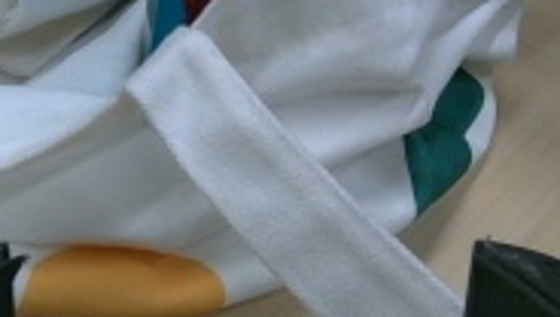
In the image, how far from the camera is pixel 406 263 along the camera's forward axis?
140 millimetres

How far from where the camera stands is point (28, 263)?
17.2 centimetres

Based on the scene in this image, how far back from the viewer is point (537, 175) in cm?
29.7

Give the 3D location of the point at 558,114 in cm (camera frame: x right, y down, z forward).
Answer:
(12.9, -1.9, 33.6)

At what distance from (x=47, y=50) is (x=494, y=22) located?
173 mm

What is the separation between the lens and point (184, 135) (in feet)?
0.492

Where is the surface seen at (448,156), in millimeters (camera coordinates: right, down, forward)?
(59, 0, 246)

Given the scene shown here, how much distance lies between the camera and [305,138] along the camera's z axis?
0.194 m

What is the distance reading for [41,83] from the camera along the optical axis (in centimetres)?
24.0

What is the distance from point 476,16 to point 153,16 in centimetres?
12.3

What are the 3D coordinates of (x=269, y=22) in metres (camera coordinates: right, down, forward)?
(-0.004, -0.036, 0.184)

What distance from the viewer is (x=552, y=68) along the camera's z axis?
36.6 cm

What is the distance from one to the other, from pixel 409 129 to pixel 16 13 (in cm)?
14.0

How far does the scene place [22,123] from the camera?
0.646ft

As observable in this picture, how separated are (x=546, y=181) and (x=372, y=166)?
0.119m

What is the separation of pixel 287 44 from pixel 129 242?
70 mm

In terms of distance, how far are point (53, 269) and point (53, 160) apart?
0.030m

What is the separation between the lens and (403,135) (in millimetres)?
212
